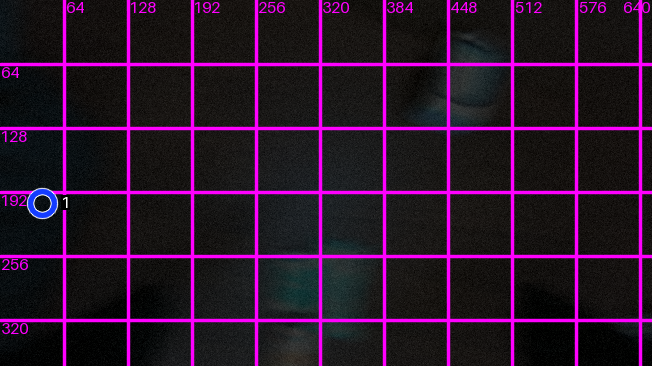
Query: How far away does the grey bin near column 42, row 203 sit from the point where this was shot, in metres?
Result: 0.276 metres
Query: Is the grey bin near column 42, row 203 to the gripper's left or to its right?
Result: Left
